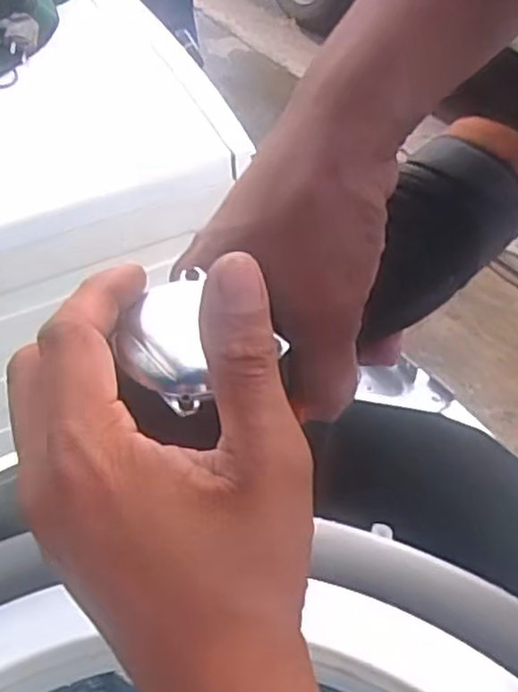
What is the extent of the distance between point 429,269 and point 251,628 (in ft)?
0.518

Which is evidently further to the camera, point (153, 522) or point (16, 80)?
point (16, 80)

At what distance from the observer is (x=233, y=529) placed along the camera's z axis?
0.651ft

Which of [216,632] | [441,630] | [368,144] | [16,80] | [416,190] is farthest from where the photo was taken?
[16,80]

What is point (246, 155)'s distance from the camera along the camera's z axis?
67.0 centimetres

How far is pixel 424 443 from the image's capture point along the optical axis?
411 mm

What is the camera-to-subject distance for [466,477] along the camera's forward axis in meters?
0.411

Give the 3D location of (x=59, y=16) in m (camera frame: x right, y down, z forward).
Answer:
(-0.254, -0.419, 0.853)

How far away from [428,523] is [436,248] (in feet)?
0.646

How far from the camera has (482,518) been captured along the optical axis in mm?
411

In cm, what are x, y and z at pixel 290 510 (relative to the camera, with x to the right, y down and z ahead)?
(0.9, 4.7, 20.3)

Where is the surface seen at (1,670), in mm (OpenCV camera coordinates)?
(-136, 170, 364)

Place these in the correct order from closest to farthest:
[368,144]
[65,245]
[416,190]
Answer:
[368,144] < [416,190] < [65,245]

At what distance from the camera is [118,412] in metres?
0.203

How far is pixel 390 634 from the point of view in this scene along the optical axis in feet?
1.261

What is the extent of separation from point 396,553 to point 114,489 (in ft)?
0.828

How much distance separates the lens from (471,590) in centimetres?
39.5

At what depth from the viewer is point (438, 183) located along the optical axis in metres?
0.285

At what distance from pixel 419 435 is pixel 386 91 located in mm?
221

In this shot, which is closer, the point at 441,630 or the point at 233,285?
the point at 233,285

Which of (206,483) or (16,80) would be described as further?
(16,80)

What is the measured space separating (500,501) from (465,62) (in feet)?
0.815

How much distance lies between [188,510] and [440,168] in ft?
0.587
